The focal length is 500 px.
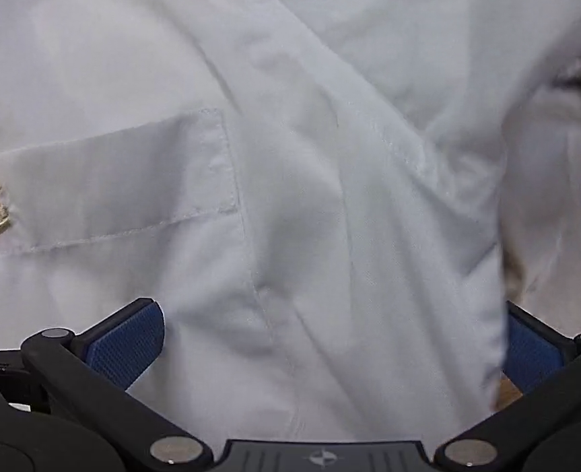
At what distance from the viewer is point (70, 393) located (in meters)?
0.076

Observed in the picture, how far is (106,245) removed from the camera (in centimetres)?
15.4

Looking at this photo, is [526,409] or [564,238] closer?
[526,409]

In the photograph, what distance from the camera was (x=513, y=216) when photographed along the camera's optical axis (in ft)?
0.703

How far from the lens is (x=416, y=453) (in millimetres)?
62

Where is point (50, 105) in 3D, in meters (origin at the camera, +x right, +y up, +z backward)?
(-0.086, 0.044, -0.161)

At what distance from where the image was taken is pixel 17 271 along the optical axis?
0.474 ft

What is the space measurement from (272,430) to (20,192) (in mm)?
109

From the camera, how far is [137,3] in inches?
7.29

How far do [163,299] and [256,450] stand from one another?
93mm

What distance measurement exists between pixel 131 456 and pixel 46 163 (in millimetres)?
119

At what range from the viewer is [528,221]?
220 millimetres

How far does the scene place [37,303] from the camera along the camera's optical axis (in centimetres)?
14.4

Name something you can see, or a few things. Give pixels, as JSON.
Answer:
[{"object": "white shirt", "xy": [151, 56]}]

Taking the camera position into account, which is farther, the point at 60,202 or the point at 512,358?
the point at 60,202

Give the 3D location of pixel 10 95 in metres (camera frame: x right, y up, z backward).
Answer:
(-0.102, 0.047, -0.156)

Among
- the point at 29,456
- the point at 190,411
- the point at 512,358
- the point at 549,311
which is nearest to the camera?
the point at 29,456

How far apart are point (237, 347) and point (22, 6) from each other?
16.1 centimetres
